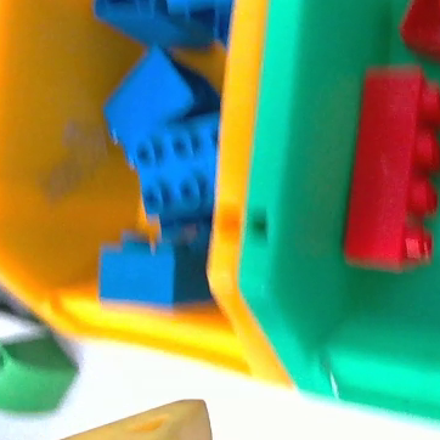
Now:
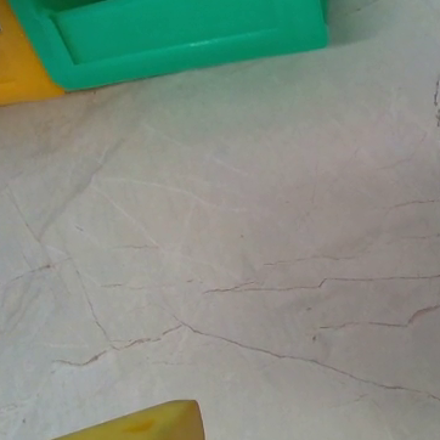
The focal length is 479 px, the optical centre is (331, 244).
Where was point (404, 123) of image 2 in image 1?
out of view
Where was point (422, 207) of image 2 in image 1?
out of view
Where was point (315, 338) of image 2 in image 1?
out of view
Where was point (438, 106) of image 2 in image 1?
out of view
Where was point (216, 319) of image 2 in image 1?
out of view
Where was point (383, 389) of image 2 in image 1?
out of view
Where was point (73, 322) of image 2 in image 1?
out of view
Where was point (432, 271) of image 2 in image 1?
out of view
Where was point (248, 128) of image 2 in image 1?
out of view
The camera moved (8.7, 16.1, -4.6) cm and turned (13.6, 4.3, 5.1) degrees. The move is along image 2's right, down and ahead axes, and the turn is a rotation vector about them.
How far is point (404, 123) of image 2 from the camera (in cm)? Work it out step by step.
Same point in image 1: out of view, so can't triangulate
Estimated depth ~ 17.8 cm
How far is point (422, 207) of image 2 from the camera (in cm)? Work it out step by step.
Same point in image 1: out of view, so can't triangulate
Estimated depth ~ 16.9 cm
